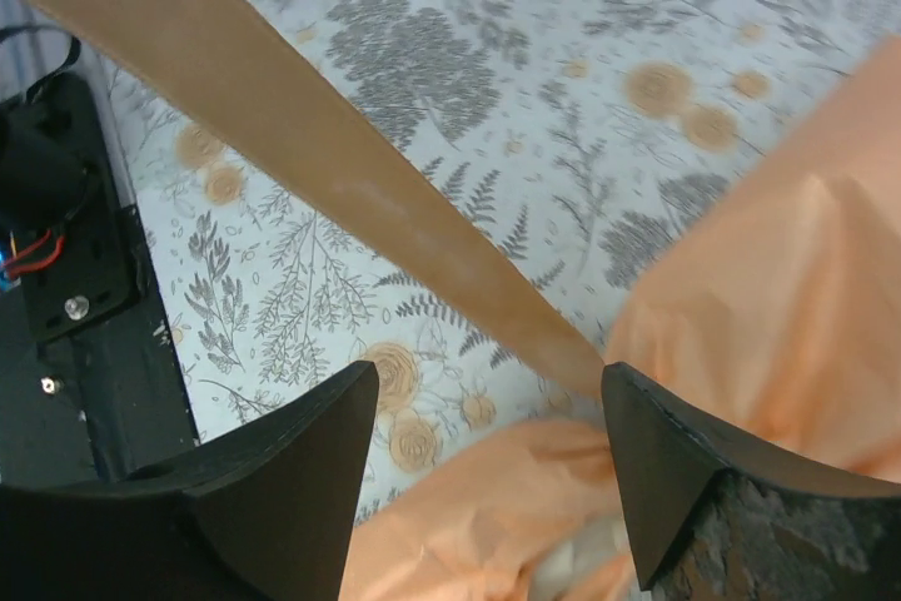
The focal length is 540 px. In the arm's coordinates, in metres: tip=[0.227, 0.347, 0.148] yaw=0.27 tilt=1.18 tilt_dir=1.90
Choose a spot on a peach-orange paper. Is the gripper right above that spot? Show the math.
Peach-orange paper: pixel (820, 318)
Where the gripper would land: (531, 422)
Gap right in the image ≈ 0.114 m
Gap up in the image ≈ 0.027 m
Image right, in the arm's axes = (cos(yaw), sin(yaw)) = (cos(0.27), sin(0.27)) = (0.964, 0.267)
Image up, in the arm's axes = (-sin(yaw), cos(yaw)) = (-0.267, 0.964)
Move = gap right × image right + gap up × image up = 0.114 × (0.964, 0.267) + 0.027 × (-0.267, 0.964) = (0.103, 0.056) m
New position = tip + move = (0.227, 0.347) + (0.103, 0.056) = (0.330, 0.403) m
Length of the move = √(0.103² + 0.056²) = 0.117 m
Lined up (within 0.02 m)? 0.117 ≥ 0.02, so no
